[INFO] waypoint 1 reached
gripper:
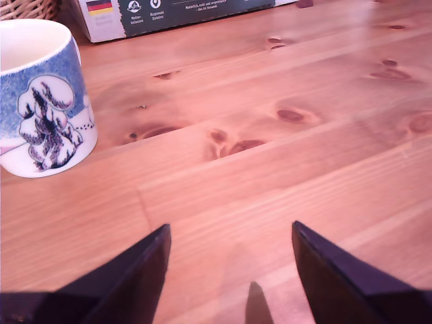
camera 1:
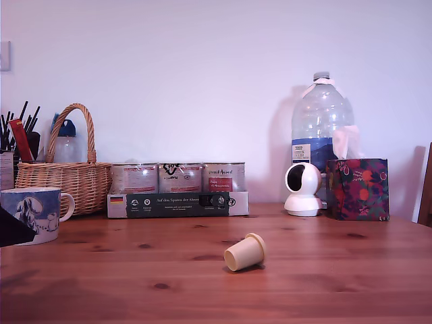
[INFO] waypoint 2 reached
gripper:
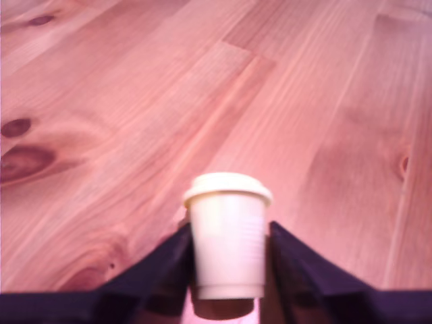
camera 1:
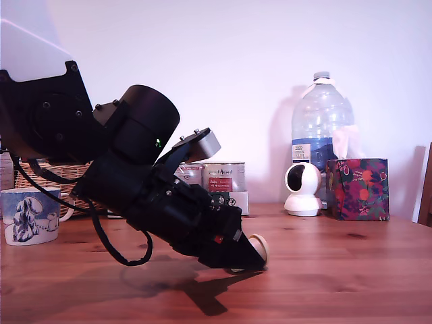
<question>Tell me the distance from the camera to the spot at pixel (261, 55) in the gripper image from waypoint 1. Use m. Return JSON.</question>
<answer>{"value_m": 0.345}</answer>
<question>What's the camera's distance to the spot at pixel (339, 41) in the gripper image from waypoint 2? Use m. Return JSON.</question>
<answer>{"value_m": 0.229}</answer>
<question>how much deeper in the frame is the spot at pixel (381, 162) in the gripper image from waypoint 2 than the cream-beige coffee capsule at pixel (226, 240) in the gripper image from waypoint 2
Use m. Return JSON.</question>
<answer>{"value_m": 0.062}</answer>
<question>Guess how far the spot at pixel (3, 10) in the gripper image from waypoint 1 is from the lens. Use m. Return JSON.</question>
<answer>{"value_m": 0.305}</answer>
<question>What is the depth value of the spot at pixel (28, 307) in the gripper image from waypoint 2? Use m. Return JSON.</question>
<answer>{"value_m": 0.056}</answer>
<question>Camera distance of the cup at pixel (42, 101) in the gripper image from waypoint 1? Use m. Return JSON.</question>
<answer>{"value_m": 0.180}</answer>
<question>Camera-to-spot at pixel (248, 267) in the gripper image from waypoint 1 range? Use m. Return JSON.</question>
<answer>{"value_m": 0.167}</answer>
